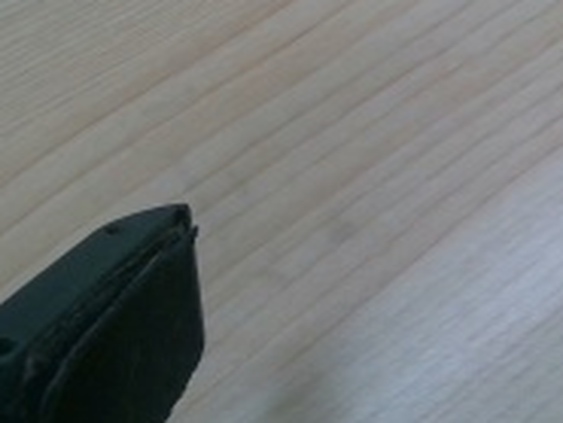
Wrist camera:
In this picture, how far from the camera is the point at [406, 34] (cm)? 15.6 cm
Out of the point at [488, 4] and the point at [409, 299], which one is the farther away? the point at [488, 4]
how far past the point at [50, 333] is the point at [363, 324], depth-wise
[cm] 5.8 cm
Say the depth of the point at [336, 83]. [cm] 15.5 cm
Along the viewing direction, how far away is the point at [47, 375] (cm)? 6.8 cm
